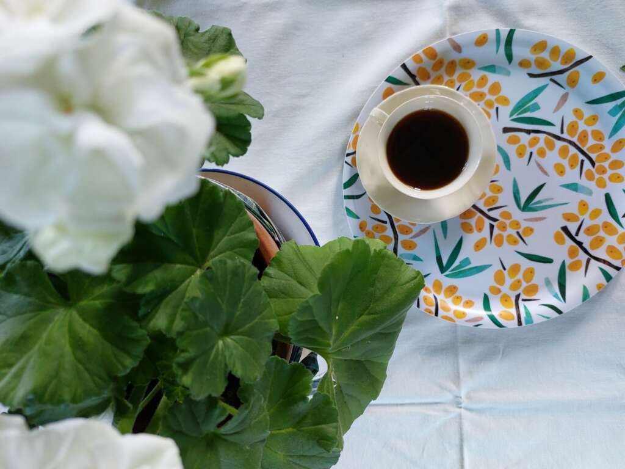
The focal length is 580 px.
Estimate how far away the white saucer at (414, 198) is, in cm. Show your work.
Opposite edges: (355, 154), (497, 154)
Physical span ≈ 17.4 cm
Span in pixels = 497 − 355 = 142 px
Distance from the camera = focal length × physical span / span in pixels = 580 × 17.4 / 142 = 71.1 cm
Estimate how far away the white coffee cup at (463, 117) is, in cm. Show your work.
Opposite edges: (376, 142), (494, 142)
Physical span ≈ 14.4 cm
Span in pixels = 494 − 376 = 118 px
Distance from the camera = focal length × physical span / span in pixels = 580 × 14.4 / 118 = 70.8 cm
